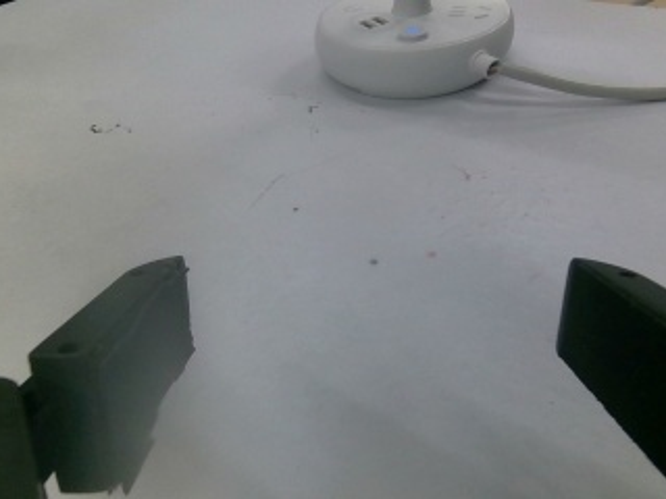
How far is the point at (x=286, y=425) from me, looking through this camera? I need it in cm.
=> 12.9 cm
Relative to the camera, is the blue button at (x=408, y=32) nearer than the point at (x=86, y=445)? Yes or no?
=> No
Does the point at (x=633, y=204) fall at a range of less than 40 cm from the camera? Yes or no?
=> Yes
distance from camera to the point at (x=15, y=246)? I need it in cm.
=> 19.7 cm
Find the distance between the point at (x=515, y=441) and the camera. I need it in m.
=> 0.119 m
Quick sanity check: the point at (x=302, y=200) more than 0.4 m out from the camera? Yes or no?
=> No
